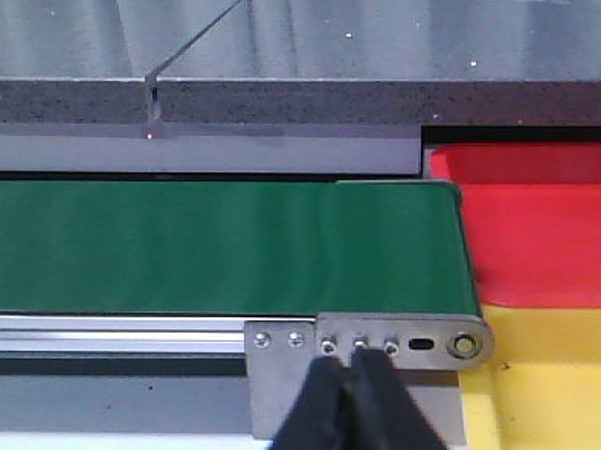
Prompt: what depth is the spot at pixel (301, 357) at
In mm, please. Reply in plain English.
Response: Seen from the camera, the spot at pixel (301, 357) lies at a depth of 351 millimetres.

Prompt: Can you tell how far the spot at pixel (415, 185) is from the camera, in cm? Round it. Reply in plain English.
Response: The spot at pixel (415, 185) has a depth from the camera of 47 centimetres.

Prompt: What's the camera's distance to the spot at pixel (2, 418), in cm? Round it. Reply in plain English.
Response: Looking through the camera, the spot at pixel (2, 418) is about 40 centimetres away.

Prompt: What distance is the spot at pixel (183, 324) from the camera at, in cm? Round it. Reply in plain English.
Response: The spot at pixel (183, 324) appears at a camera distance of 35 centimetres.

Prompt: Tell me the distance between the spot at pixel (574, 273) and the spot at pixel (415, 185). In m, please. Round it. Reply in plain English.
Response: The spot at pixel (574, 273) and the spot at pixel (415, 185) are 0.12 metres apart.

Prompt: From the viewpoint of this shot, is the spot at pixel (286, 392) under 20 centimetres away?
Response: No.

